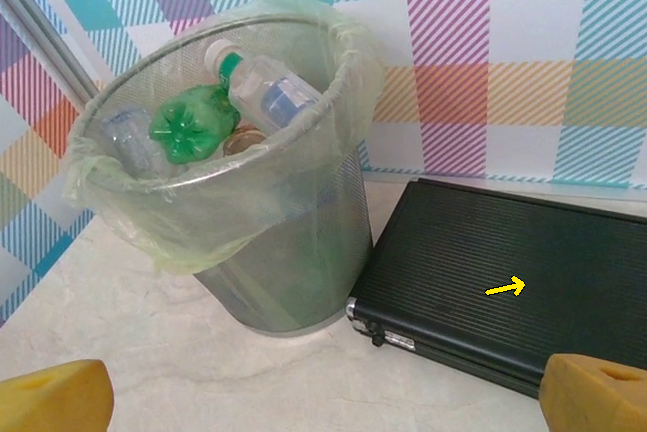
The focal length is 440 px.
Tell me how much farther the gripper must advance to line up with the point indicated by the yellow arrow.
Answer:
28.4 cm
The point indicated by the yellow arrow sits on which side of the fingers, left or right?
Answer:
Right
